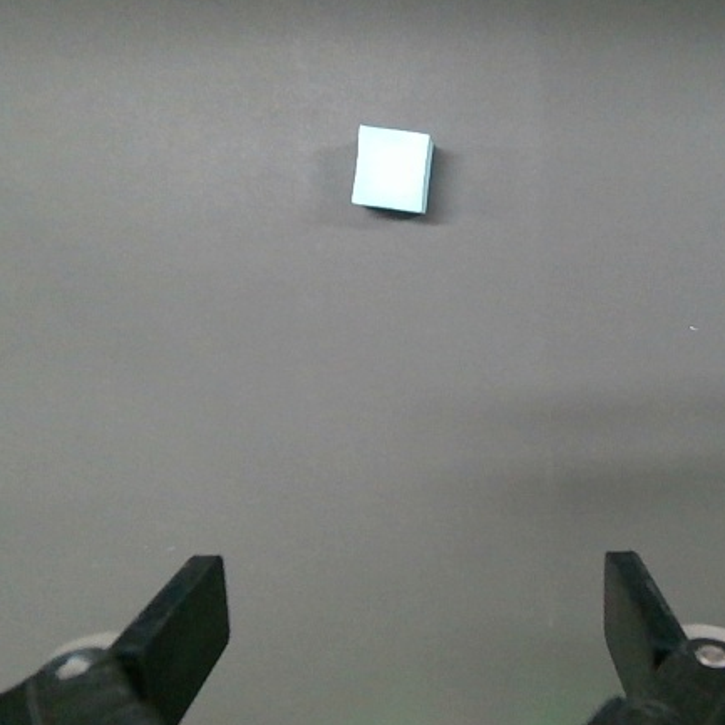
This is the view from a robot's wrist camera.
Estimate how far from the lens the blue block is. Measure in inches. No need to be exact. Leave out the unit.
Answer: 21
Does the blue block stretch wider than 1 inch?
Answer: Yep.
